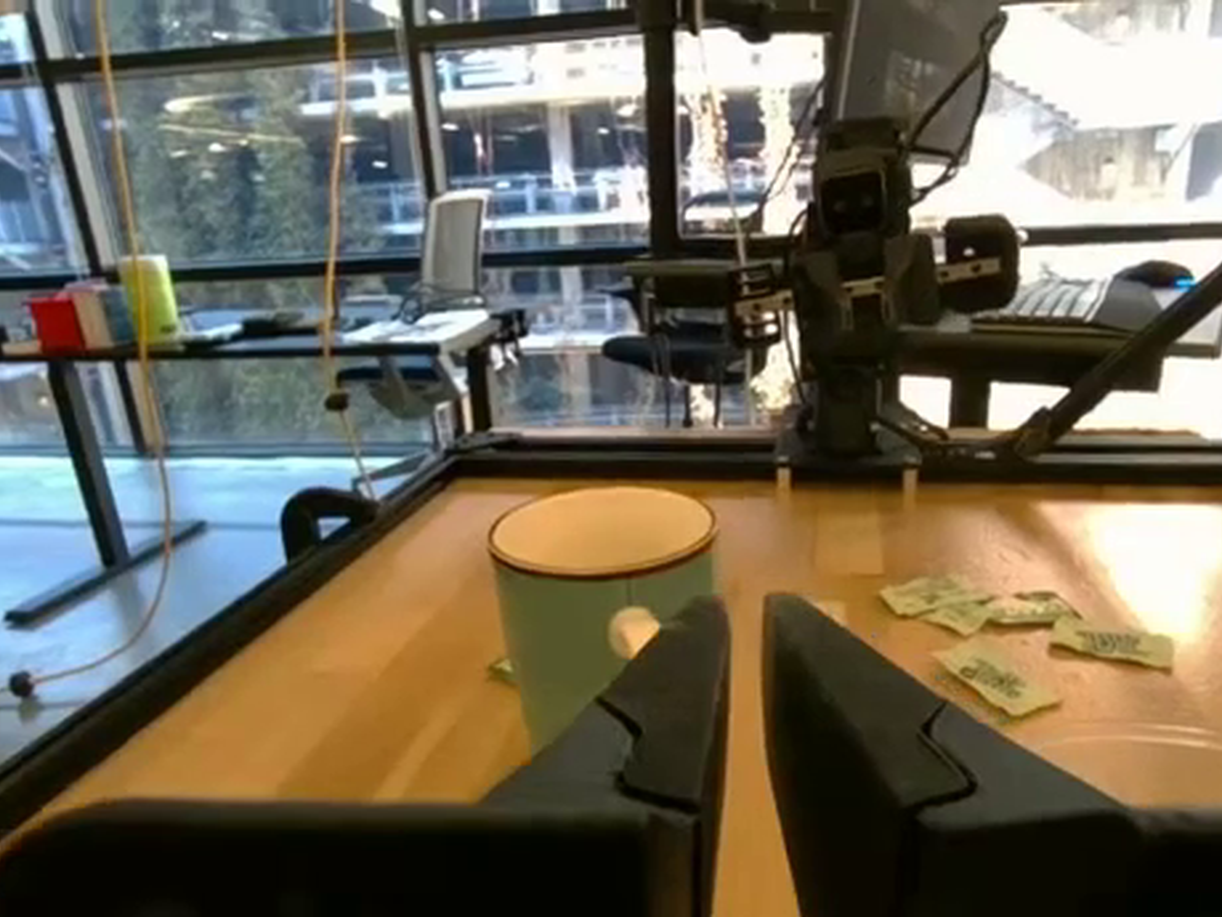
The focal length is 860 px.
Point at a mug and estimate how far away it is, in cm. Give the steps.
Position in the image: (601, 548)
Endpoints: (506, 628), (710, 593)
Size in pixels = sqrt((710 - 506)**2 + (628 - 593)**2) = 207 px
True size ~ 8.1 cm
Depth = focal length * true size / size in pixels = 860 * 8.1 / 207 = 33.7 cm
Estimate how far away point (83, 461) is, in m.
2.671
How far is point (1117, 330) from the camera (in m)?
0.954
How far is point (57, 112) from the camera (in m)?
3.217
